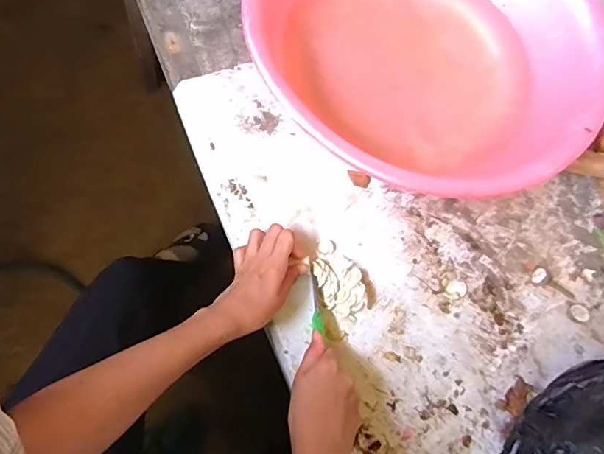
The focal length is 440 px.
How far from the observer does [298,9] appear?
56.9 centimetres

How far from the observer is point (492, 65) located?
62.0cm

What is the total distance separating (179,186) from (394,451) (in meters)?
0.81

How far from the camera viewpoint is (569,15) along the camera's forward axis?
57.1 cm

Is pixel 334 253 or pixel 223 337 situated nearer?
pixel 223 337

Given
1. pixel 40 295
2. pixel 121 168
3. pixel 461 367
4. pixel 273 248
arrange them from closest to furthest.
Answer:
pixel 273 248 < pixel 461 367 < pixel 40 295 < pixel 121 168

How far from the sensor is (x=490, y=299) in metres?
0.56

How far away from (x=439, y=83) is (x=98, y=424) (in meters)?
0.57

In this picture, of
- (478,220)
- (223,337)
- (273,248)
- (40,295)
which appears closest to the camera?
(223,337)

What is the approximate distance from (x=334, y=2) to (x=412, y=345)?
1.485 feet

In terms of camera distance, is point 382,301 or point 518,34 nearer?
point 382,301

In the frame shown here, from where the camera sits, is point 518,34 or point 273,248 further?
point 518,34

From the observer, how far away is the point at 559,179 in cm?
62.1

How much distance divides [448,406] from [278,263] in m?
0.24

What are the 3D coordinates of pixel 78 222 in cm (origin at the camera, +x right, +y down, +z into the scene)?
(-59.0, -1.2, 109.7)

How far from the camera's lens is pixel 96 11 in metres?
1.16

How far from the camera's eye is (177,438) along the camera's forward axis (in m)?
0.77

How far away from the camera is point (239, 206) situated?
529mm

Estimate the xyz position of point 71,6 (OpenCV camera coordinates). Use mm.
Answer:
(-671, -643, 1172)

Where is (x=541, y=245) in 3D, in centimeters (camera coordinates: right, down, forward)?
(28.9, 2.1, 58.9)

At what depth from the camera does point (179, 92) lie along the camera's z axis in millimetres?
557

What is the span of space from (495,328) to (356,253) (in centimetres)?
17.8

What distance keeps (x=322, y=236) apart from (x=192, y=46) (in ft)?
1.01
